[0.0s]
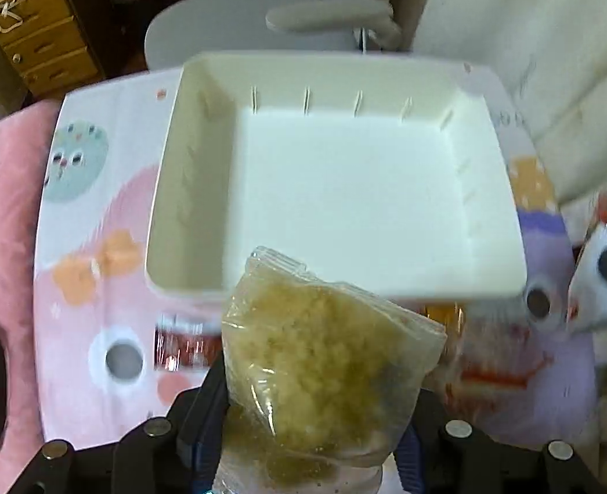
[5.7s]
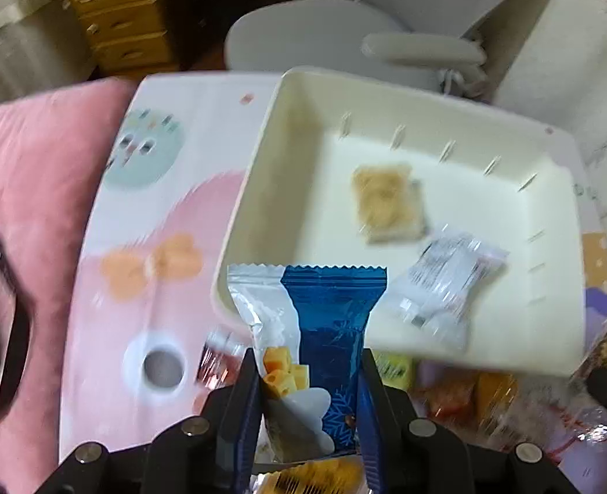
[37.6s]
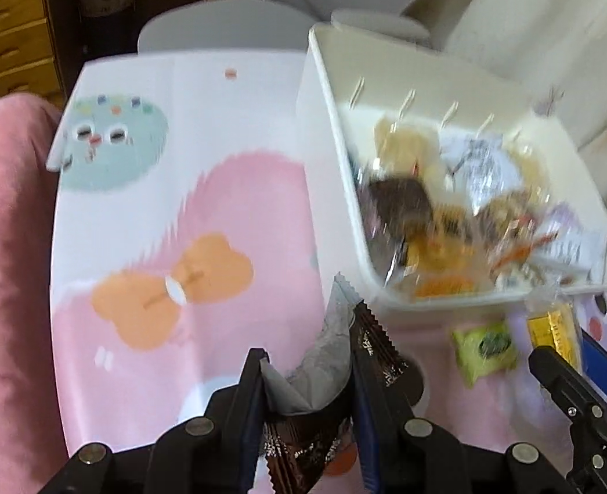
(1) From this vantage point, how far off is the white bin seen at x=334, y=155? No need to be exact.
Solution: approximately 21 cm
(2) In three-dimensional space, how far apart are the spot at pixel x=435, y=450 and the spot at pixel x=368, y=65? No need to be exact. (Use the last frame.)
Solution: approximately 33 cm
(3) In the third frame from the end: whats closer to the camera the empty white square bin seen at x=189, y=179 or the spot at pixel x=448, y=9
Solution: the empty white square bin seen at x=189, y=179
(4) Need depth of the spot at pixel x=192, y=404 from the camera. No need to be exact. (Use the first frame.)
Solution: approximately 8 cm
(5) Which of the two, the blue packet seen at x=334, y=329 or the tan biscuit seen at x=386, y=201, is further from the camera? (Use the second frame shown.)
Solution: the tan biscuit
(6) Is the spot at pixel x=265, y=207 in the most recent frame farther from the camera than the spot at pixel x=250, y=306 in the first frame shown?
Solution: yes
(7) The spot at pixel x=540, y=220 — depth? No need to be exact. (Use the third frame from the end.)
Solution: approximately 39 cm
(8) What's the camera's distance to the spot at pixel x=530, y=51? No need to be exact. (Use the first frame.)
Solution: approximately 40 cm
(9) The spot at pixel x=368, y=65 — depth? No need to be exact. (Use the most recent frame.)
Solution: approximately 31 cm
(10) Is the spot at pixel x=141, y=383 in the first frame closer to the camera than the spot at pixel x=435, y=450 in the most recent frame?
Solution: no
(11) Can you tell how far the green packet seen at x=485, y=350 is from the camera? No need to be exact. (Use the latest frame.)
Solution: approximately 25 cm
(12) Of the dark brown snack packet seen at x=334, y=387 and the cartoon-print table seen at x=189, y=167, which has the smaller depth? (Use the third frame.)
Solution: the dark brown snack packet
